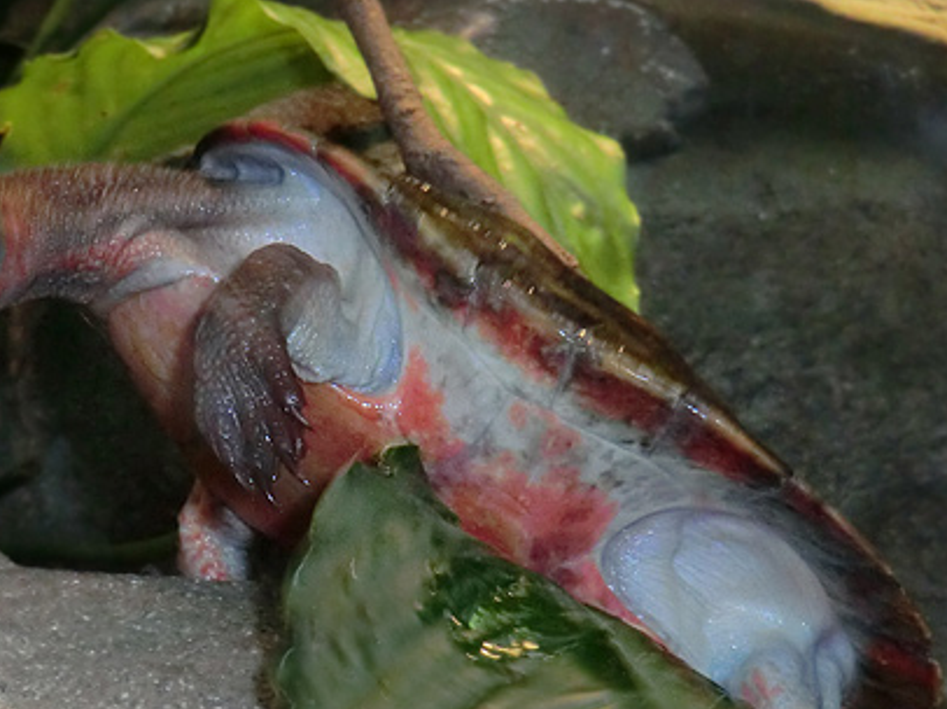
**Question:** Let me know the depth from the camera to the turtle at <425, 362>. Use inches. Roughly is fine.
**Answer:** Somewhere near 18 in.

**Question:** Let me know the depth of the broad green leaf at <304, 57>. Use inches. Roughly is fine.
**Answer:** Somewhere near 20 in.

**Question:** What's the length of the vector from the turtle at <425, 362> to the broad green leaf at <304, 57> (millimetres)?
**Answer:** The distance is about 96 mm.

